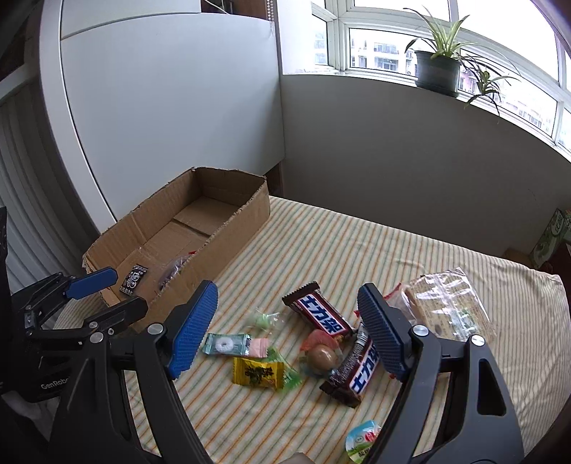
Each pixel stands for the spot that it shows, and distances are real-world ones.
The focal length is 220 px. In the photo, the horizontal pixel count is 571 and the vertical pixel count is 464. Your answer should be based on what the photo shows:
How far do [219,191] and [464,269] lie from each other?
40.9 centimetres

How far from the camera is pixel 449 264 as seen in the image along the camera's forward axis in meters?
0.24

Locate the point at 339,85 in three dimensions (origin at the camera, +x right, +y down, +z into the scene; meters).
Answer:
(0.161, -0.433, 0.544)

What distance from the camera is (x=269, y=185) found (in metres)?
0.89

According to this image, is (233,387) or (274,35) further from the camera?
(274,35)

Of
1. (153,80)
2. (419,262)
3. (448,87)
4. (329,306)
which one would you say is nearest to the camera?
(329,306)

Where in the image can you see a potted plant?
[437, 71]

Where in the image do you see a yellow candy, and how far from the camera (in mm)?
(257, 371), 165 mm

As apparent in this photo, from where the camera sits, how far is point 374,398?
0.15m

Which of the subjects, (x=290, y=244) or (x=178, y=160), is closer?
(x=290, y=244)

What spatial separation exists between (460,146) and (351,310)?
1.976ft

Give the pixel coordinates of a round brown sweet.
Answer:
(322, 357)

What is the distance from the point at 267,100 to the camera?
59.9 centimetres

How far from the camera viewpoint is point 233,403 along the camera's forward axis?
0.15m

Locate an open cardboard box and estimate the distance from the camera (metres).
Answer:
[227, 233], 0.246 metres

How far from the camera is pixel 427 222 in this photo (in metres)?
0.67

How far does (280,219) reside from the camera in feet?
1.10

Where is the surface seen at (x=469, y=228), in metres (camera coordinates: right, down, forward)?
(0.648, -0.007, 0.587)

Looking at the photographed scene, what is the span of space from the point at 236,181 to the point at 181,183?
0.10 metres

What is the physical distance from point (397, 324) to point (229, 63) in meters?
0.59

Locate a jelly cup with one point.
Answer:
[362, 440]

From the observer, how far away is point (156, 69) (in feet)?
0.89

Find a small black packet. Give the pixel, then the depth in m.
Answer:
(133, 280), 0.240 m
